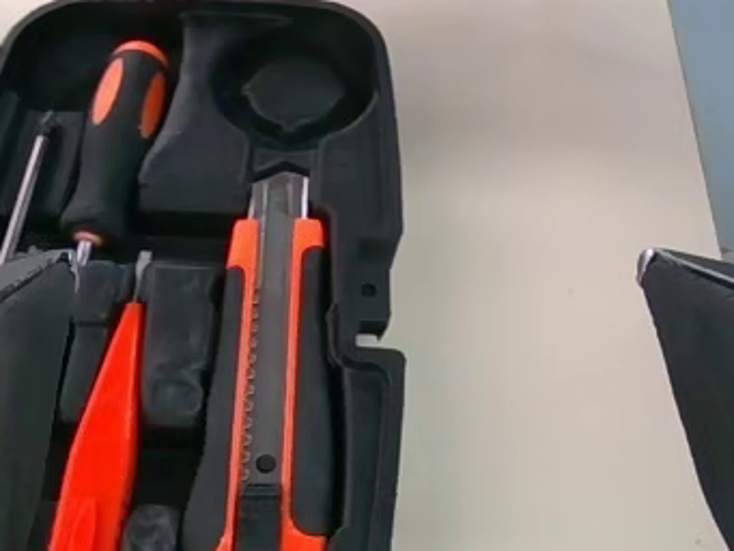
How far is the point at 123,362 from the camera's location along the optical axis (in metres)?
0.236

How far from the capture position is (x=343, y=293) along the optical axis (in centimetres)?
24.3

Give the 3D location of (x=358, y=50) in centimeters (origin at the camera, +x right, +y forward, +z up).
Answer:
(-0.3, 29.9, 8.0)

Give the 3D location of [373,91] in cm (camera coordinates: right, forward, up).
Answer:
(0.2, 29.1, 6.4)

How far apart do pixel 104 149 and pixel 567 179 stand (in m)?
0.159

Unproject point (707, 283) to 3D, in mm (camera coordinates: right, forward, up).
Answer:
(37, 95, -1)

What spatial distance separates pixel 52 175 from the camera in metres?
0.277

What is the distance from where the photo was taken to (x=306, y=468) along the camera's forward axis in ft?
0.733

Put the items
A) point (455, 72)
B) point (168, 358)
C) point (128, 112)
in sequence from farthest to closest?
point (455, 72)
point (128, 112)
point (168, 358)

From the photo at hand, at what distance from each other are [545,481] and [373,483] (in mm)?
56

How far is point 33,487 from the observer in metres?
0.085

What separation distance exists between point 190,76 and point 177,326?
9.7 cm

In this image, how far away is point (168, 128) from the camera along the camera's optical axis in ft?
0.911

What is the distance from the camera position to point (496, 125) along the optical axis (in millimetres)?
314

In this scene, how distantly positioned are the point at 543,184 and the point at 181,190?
125mm

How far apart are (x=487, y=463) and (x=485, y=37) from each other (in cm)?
17.4

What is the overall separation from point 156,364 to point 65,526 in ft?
0.161

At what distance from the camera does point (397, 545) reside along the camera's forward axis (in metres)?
0.236

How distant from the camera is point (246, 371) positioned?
23.3 cm

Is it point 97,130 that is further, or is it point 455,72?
point 455,72

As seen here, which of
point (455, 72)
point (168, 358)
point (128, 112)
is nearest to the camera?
point (168, 358)

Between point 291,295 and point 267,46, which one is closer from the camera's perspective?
point 291,295
